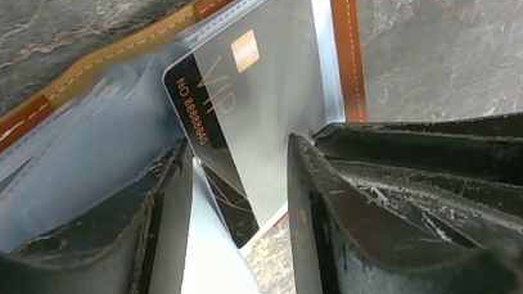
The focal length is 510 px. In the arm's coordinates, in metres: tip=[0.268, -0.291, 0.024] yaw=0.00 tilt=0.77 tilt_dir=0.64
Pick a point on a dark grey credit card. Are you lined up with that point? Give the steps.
Dark grey credit card: at (256, 78)
Spot straight below the gripper: (230, 147)
Offset right in the image ≈ 0.010 m
Offset up in the image ≈ 0.020 m
Image right, in the arm's axes = (cos(yaw), sin(yaw)) = (cos(0.00), sin(0.00)) = (1.000, 0.000)
Image up, in the arm's axes = (-sin(yaw), cos(yaw)) = (0.000, 1.000)
Move = offset right × image right + offset up × image up = 0.010 × (1.000, 0.000) + 0.020 × (0.000, 1.000) = (0.010, 0.020) m
New position = tip + move = (0.268, -0.291) + (0.010, 0.020) = (0.278, -0.271) m
Length of the move = √(0.010² + 0.020²) = 0.022 m
Lined up (within 0.02 m)? 0.022 ≥ 0.02, so no
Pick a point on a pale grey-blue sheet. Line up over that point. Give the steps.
Pale grey-blue sheet: at (204, 290)
Spot straight below the gripper: (230, 147)
Offset right in the image ≈ -0.015 m
Offset up in the image ≈ -0.044 m
Image right, in the arm's axes = (cos(yaw), sin(yaw)) = (cos(0.00), sin(0.00)) = (1.000, 0.000)
Image up, in the arm's axes = (-sin(yaw), cos(yaw)) = (0.000, 1.000)
Move = offset right × image right + offset up × image up = -0.015 × (1.000, 0.000) + (-0.044) × (0.000, 1.000) = (-0.015, -0.044) m
New position = tip + move = (0.268, -0.291) + (-0.015, -0.044) = (0.253, -0.335) m
Length of the move = √((-0.015)² + (-0.044)²) = 0.046 m
Lined up to begin with (within 0.02 m)? 0.046 ≥ 0.02, so no
